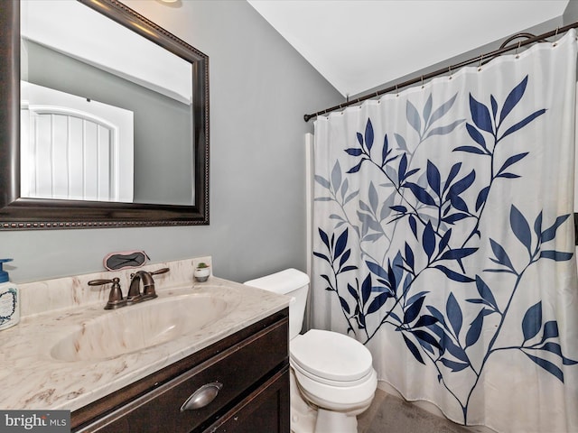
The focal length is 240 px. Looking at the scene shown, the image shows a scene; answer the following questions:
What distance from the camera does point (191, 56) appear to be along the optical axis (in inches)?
43.8

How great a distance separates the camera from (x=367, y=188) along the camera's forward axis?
1.60 metres

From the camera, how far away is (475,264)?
4.12 ft

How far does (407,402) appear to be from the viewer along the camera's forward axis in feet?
4.86

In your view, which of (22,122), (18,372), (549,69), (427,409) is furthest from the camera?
(427,409)

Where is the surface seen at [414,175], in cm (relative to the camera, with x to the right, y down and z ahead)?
(76, -25, 143)

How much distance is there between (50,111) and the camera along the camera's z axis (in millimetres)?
753

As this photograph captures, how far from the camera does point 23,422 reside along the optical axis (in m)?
0.37

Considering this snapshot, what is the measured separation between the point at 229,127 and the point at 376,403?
1.88 meters

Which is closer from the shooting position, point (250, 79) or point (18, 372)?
point (18, 372)

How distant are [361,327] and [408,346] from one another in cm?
30

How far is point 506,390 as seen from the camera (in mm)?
1198

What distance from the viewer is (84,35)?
833mm

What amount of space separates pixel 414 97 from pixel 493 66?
0.36 metres

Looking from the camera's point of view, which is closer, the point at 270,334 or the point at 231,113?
the point at 270,334

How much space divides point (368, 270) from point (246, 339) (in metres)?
1.14

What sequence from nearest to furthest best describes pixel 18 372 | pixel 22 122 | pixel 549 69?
pixel 18 372 < pixel 22 122 < pixel 549 69

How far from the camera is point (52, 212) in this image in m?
0.75

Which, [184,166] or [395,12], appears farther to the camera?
[395,12]

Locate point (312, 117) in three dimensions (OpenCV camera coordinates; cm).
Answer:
(19, -79, 190)

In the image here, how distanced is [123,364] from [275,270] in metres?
1.12

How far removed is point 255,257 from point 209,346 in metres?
0.84

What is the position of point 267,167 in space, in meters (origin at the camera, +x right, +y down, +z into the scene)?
(-0.14, -0.32, 1.52)
